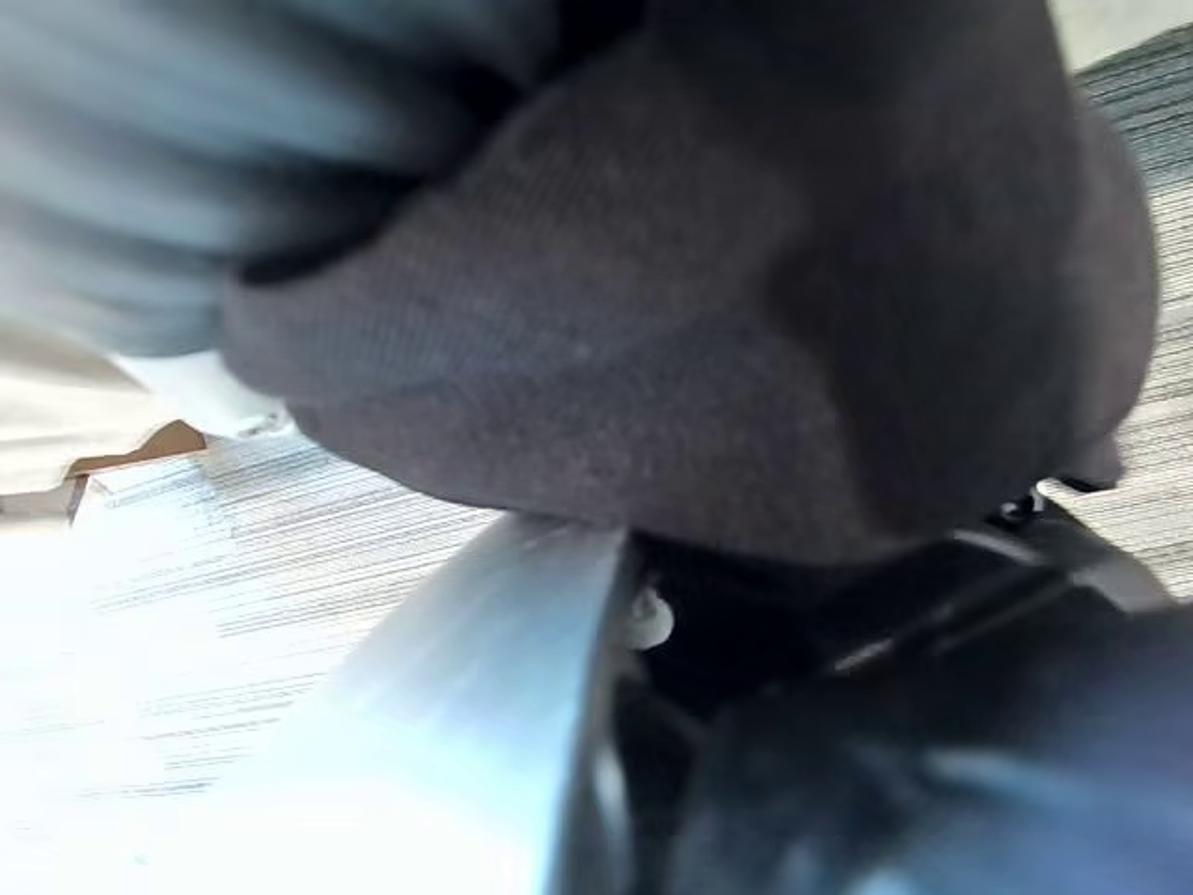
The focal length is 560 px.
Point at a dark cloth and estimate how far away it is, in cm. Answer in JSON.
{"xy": [793, 284], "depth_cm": 5.8}
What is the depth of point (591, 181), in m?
0.055
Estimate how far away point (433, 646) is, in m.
0.065
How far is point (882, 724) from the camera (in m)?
0.064
